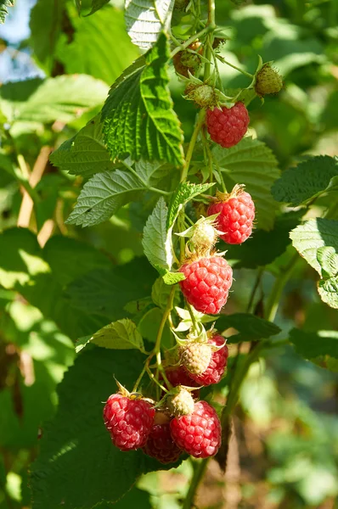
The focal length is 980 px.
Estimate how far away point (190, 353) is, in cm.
35.8
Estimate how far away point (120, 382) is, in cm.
43.7
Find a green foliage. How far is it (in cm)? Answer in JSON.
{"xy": [143, 111], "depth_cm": 34.2}
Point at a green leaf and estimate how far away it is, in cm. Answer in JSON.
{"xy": [87, 438], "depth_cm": 43.0}
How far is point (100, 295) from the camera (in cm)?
49.2
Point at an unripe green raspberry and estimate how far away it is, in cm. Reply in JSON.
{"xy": [267, 81], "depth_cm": 37.6}
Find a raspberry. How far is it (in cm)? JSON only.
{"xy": [206, 283], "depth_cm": 35.1}
